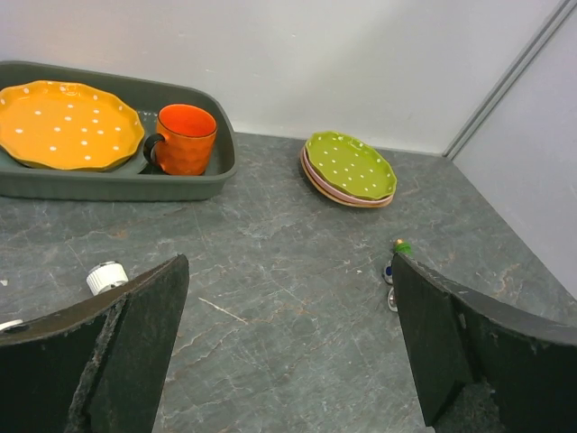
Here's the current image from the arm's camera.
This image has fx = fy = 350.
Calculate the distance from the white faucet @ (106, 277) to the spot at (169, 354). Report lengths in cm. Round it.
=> It's about 29 cm.
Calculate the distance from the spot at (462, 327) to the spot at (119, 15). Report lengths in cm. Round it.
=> It's about 64 cm.
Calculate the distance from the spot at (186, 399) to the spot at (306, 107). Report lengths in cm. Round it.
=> It's about 61 cm.
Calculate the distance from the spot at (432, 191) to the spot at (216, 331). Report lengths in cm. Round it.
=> It's about 62 cm.
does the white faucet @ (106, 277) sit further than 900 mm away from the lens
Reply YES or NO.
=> NO.
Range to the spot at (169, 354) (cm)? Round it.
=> Close to 13 cm.
